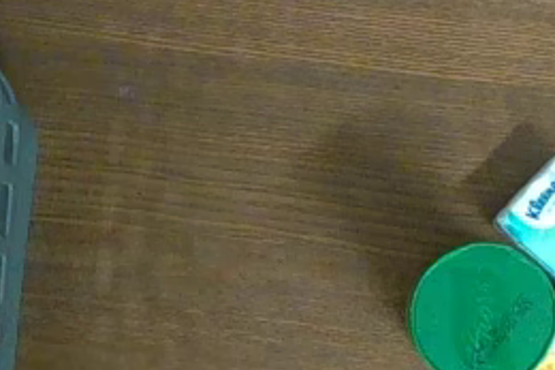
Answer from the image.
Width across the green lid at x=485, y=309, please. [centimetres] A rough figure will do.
Around 6 centimetres across.
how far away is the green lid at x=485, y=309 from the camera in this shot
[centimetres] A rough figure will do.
That's 31 centimetres.
